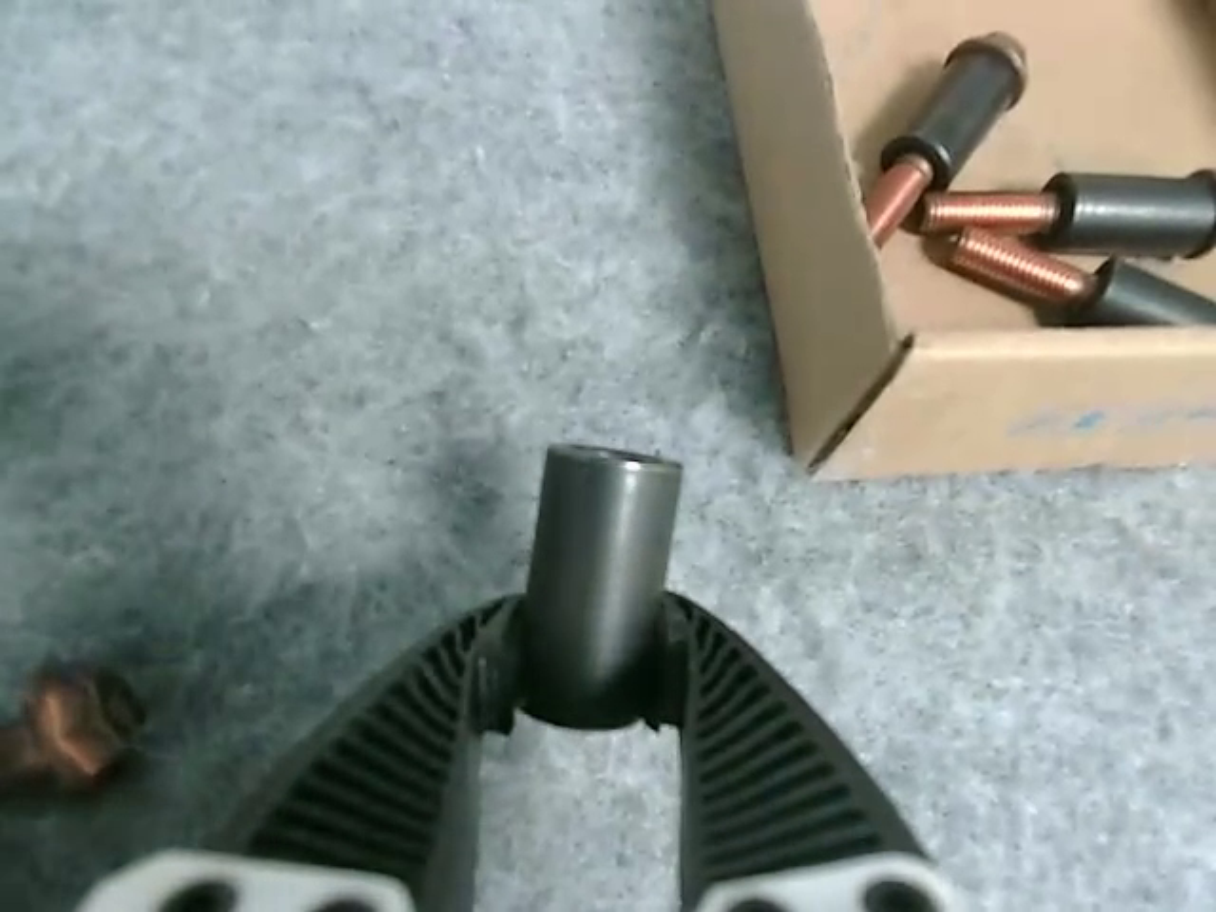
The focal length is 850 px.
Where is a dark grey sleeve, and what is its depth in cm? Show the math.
Position in the image: (603, 559)
Edges: (582, 727), (613, 448)
Apparent size = √((613 - 582)² + (727 - 448)²) = 281 px
Physical size ≈ 3.8 cm
Distance = focal length · physical size / apparent size = 850 · 3.8 / 281 = 11.5 cm
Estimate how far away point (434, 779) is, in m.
0.088
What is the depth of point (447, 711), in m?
0.099
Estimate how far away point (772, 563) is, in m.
0.163
